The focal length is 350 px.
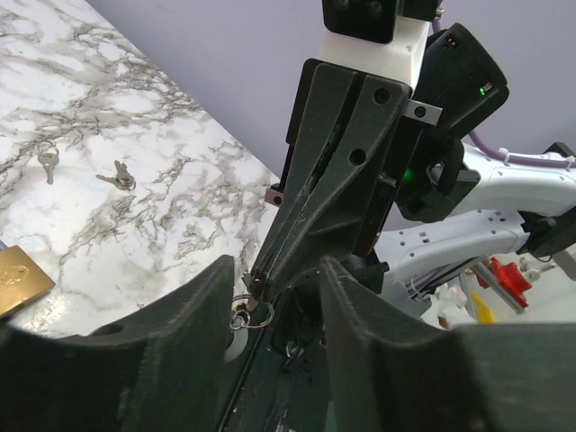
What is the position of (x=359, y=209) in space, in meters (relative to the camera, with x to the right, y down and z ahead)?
(0.039, -0.006, 0.201)

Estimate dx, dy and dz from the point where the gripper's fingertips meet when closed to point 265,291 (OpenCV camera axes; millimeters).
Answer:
(-4, 12, 5)

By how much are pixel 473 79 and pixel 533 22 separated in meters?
0.425

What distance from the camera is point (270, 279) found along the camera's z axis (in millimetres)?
153

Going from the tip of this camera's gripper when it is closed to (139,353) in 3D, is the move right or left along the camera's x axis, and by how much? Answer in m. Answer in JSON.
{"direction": "left", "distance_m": 0.017}

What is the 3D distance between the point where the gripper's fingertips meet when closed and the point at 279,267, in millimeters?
7

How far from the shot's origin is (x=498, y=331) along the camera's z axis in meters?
0.034

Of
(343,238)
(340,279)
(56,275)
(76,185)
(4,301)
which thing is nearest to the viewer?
(340,279)

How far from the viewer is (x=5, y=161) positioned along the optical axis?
1.208 ft

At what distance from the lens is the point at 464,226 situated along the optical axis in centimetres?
45.4

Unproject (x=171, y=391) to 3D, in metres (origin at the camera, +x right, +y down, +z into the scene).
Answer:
(-0.023, 0.033, 0.067)

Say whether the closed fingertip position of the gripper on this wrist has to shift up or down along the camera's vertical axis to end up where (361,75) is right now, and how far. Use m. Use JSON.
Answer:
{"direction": "up", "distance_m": 0.094}

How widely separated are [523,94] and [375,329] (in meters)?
0.668

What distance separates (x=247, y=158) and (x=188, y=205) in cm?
21.7

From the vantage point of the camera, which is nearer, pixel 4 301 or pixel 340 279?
pixel 340 279

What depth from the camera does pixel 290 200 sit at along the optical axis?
17.2cm

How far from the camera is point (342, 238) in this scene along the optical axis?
20.5cm

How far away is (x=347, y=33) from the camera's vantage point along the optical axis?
191 mm

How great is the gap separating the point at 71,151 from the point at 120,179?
0.063m

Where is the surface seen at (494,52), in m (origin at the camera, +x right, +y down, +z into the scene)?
(0.329, -0.270, 0.561)

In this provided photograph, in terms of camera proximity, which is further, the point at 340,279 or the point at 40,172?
the point at 40,172

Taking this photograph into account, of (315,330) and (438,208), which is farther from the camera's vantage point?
(315,330)

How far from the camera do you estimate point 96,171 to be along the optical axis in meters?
0.436

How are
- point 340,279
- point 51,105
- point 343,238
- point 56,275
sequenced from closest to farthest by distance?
point 340,279, point 343,238, point 56,275, point 51,105

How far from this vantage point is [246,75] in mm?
677

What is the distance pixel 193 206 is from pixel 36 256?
21.4 centimetres

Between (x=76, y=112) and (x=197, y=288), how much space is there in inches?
18.83
